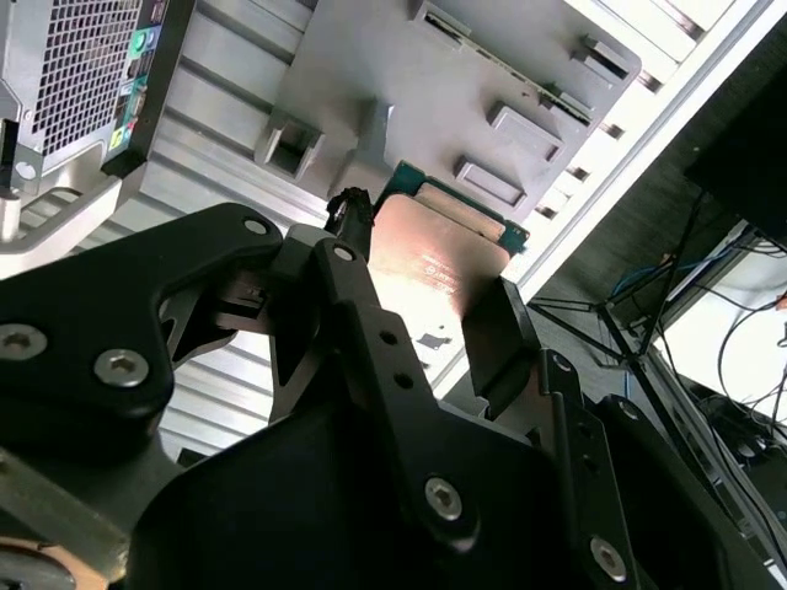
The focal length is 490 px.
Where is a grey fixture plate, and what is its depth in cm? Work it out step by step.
Position in the image: (364, 52)
Edges: (283, 80), (601, 118)
Size in the image = sqrt((601 - 283)^2 + (118 - 80)^2) = 320 px
Physical size: about 23.6 cm
Distance = focal length * physical size / size in the image = 490 * 23.6 / 320 = 36.1 cm
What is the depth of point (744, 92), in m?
1.137
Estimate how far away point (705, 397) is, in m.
1.643
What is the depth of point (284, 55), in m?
0.345
